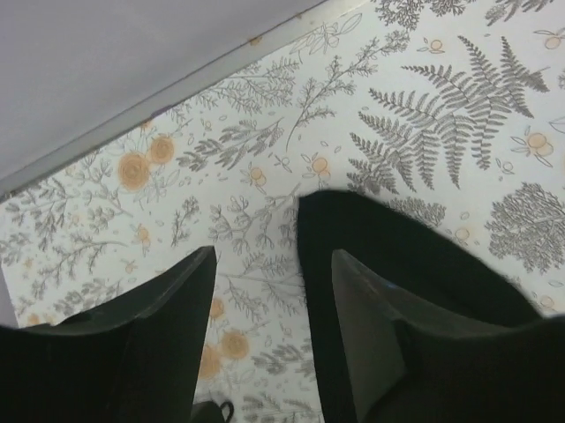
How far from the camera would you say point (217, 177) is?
Point (217, 177) sits about 32.5 cm away.
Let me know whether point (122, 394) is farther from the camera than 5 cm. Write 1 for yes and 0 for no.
1
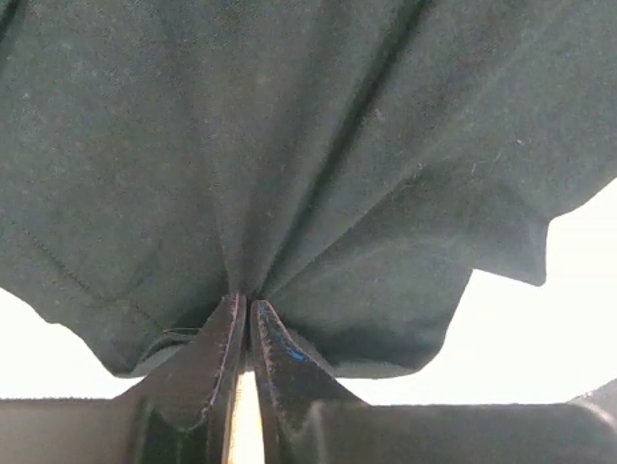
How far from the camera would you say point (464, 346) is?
Point (464, 346) sits about 22.6 cm away.
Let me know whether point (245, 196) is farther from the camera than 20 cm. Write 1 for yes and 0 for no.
0
